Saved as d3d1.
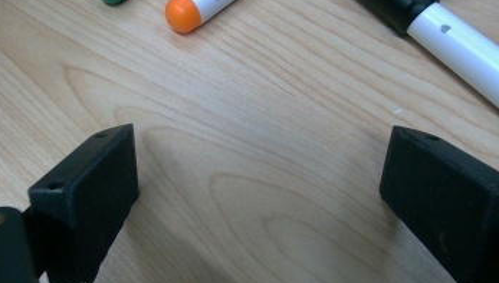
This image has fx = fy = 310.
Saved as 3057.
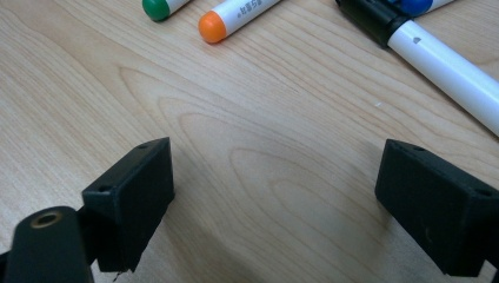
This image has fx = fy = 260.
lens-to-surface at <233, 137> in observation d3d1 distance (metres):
0.111
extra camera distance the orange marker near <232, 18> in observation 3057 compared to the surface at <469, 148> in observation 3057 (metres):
0.022
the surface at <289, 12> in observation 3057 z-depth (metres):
0.152
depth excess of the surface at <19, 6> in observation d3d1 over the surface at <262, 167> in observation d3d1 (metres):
0.026
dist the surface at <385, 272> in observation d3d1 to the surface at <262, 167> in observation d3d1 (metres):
0.047
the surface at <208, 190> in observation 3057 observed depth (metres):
0.102
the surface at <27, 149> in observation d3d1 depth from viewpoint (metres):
0.104
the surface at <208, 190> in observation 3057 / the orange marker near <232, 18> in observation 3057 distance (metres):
0.089
